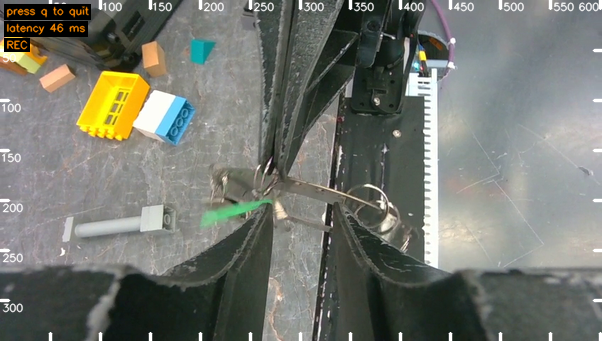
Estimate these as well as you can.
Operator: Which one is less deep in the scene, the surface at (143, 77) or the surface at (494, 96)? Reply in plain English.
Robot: The surface at (494, 96), by the look of it.
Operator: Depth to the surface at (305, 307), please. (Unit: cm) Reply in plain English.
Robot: It's roughly 35.2 cm from the lens.
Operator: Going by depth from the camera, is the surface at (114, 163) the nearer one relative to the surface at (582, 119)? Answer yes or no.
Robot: no
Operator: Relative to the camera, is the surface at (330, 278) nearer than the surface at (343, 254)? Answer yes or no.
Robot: no
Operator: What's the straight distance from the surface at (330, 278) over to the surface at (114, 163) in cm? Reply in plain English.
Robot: My estimate is 35.4 cm.
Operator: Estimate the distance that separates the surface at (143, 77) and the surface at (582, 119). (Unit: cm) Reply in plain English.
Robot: 63.8 cm
